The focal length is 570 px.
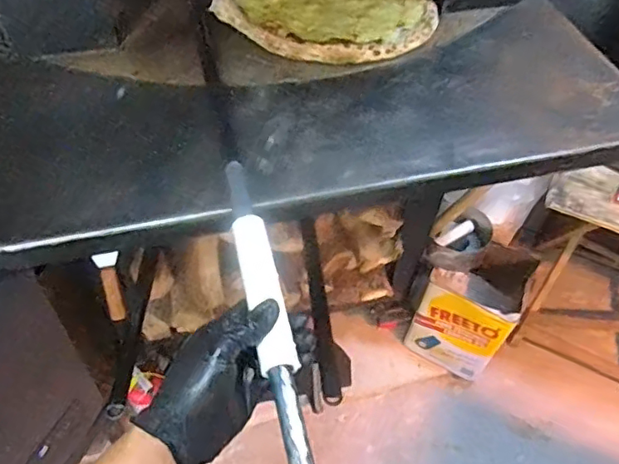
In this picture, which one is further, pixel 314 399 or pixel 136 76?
pixel 314 399

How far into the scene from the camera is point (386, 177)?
63.3cm

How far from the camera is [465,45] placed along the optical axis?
0.792m

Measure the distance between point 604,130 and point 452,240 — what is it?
2.691 ft

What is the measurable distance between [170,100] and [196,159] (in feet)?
0.355

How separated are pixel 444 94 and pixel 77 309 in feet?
2.603

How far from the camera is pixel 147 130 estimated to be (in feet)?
2.116

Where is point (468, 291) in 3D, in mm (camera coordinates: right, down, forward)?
(470, 176, 1714)

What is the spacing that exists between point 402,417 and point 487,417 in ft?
0.875

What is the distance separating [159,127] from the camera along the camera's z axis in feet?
2.131

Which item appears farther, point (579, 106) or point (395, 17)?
point (395, 17)

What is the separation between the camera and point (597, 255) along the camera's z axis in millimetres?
1975

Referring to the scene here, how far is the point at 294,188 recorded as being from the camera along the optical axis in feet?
1.982

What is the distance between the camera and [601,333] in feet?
6.209

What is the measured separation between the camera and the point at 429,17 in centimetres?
79.8

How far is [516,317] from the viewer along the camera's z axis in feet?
4.633

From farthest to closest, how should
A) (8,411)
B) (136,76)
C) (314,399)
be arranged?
(314,399)
(8,411)
(136,76)

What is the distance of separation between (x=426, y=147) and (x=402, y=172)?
0.050 meters

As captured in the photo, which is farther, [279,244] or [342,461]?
[342,461]

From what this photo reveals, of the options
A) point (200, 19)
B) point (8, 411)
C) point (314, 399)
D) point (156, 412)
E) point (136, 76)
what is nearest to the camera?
point (156, 412)

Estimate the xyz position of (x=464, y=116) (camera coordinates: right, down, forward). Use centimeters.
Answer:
(18.7, -14.0, 69.9)

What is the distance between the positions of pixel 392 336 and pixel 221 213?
50.06 inches

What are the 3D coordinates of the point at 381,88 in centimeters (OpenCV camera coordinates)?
(9.0, -17.9, 71.7)
